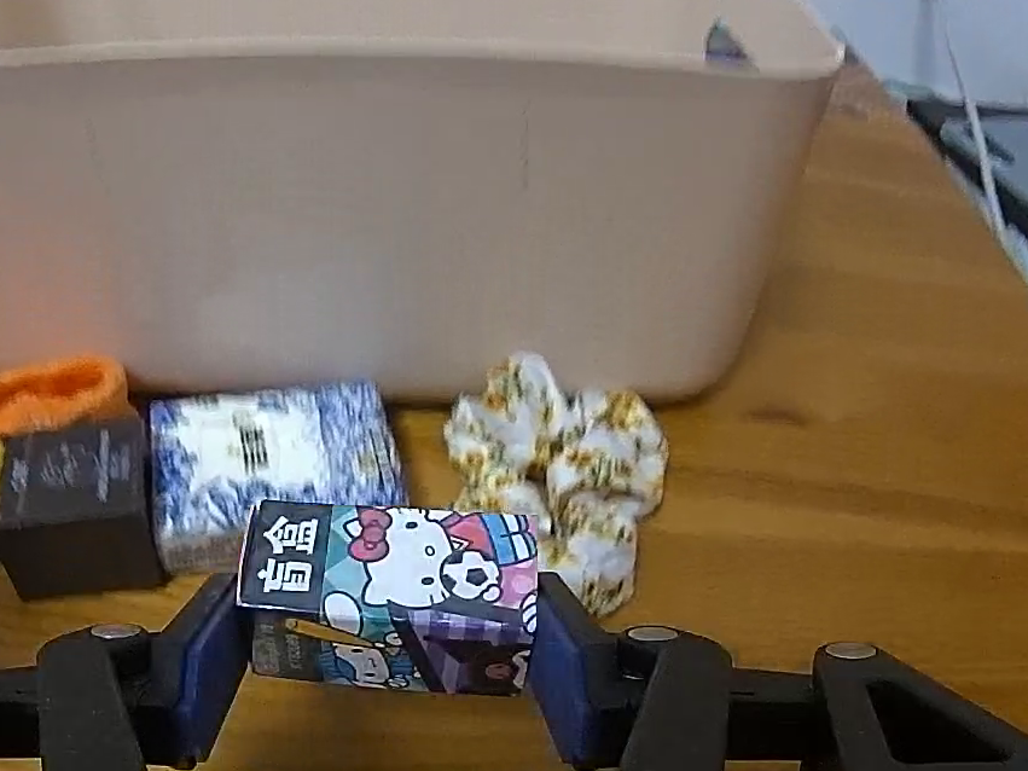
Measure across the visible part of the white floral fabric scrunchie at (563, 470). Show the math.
Real size ≈ 5.6 cm
Edges: (475, 394), (642, 526)
Size in the image = √((642 − 475)² + (526 − 394)²) = 213 px
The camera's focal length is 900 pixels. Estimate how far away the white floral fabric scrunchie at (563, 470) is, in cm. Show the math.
Distance from the camera = focal length × real size / size in the image = 900 × 5.6 / 213 = 23.7 cm
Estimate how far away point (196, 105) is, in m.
0.192
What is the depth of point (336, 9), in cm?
36.9
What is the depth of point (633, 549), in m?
0.216
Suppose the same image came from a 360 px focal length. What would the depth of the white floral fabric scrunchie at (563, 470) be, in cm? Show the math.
Distance from the camera = focal length × real size / size in the image = 360 × 5.6 / 213 = 9.5 cm
